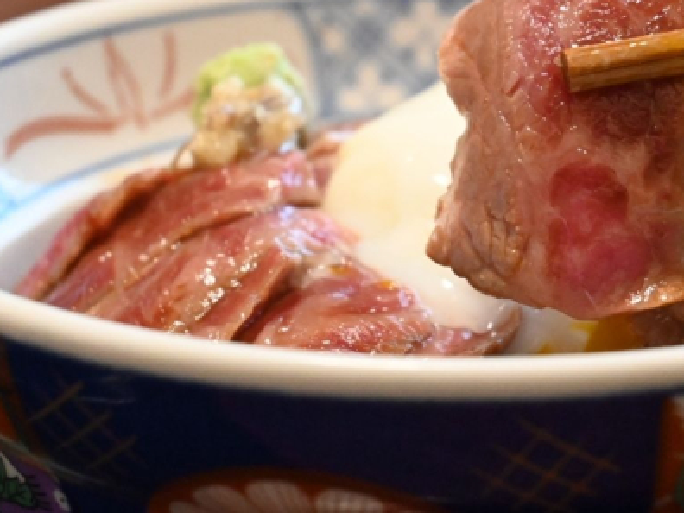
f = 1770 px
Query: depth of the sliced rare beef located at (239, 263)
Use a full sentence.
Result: The sliced rare beef located at (239, 263) has a depth from the camera of 23.4 centimetres.
